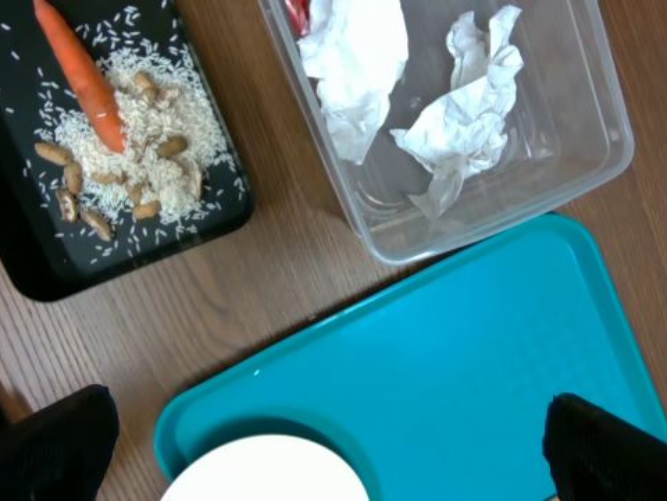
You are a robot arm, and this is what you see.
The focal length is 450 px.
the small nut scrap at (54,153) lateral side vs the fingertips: left
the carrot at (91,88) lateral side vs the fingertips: left
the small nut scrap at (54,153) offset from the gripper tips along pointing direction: 26.8 cm
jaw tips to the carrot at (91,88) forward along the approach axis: 26.8 cm
